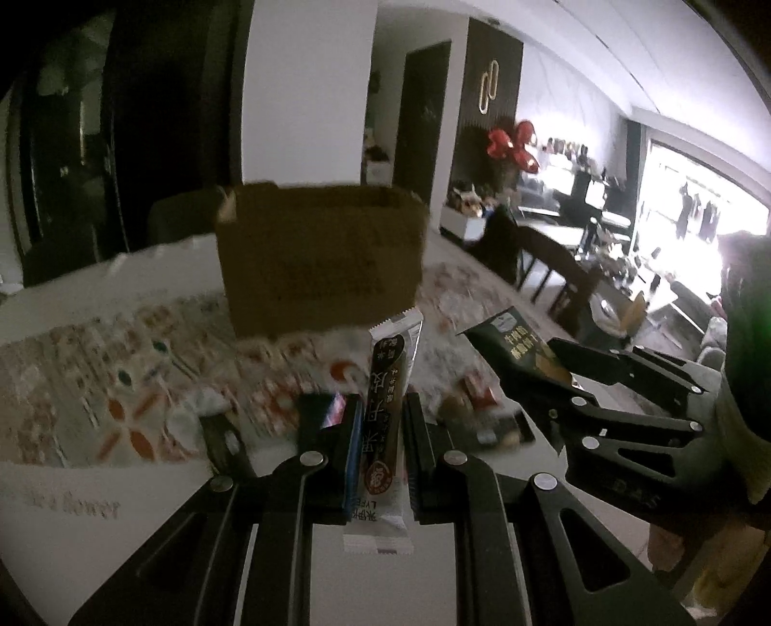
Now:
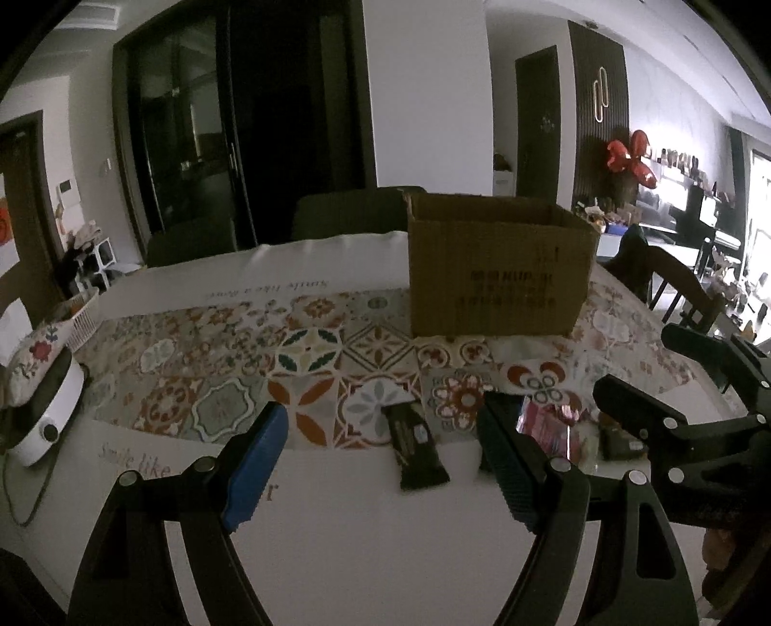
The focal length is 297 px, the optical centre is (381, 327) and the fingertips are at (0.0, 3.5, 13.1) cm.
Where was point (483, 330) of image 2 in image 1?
[307, 326]
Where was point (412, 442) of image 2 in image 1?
[224, 452]
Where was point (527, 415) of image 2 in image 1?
[336, 414]
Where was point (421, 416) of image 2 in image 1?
[234, 424]
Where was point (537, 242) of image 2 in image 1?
[353, 226]
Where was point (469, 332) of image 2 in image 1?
[292, 329]
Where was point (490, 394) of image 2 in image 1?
[306, 394]
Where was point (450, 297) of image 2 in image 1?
[265, 295]
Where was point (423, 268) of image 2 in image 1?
[233, 267]
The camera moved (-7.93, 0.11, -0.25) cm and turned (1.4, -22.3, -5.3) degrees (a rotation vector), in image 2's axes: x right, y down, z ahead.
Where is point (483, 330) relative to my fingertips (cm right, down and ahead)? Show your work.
Same point in image 1: (307, 326)
Lens distortion: too large to triangulate
Estimated depth ≈ 36.1 cm
Right of the camera ≈ 12.9 cm
Down from the camera ≈ 0.4 cm
Offset = (right, down, depth) - fingertips = (12.9, 0.4, 36.1) - (0.0, 3.5, 13.1) = (12.9, -3.1, 23.0) cm
Between the fingers? no
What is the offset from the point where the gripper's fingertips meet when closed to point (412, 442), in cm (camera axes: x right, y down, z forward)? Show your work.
Same point in image 1: (224, 452)
Lens distortion: too large to triangulate
Estimated depth ≈ 24.2 cm
Right of the camera ≈ 2.7 cm
Down from the camera ≈ 9.9 cm
Offset = (right, down, depth) - fingertips = (2.7, 9.9, 24.2) - (0.0, 3.5, 13.1) = (2.7, 6.4, 11.1) cm
Between the fingers? no
